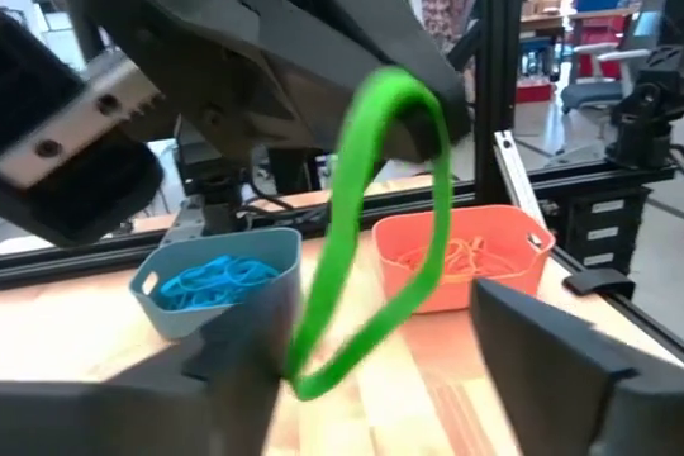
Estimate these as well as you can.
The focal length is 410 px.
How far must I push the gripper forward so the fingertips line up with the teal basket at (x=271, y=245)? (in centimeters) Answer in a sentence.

Projected onto the approach axis, the distance from the fingertips to the teal basket at (x=271, y=245) comes to 30.9 centimeters.

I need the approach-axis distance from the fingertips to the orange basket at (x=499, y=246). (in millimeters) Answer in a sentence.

Along where the gripper points, the separation between its tips and the orange basket at (x=499, y=246) is 294 millimeters.

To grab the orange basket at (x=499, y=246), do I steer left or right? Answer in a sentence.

With respect to the fingers, the orange basket at (x=499, y=246) is located on the right.

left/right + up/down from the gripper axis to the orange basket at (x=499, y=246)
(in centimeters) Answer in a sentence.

In gripper coordinates, pointing the fingers straight at the orange basket at (x=499, y=246) calls for a shift of 14.5 centimeters right and 10.1 centimeters down.

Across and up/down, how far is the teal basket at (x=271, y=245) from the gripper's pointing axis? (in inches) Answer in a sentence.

To line the gripper up with the teal basket at (x=271, y=245) in its own frame, it should move 3.6 inches left and 4.2 inches down.

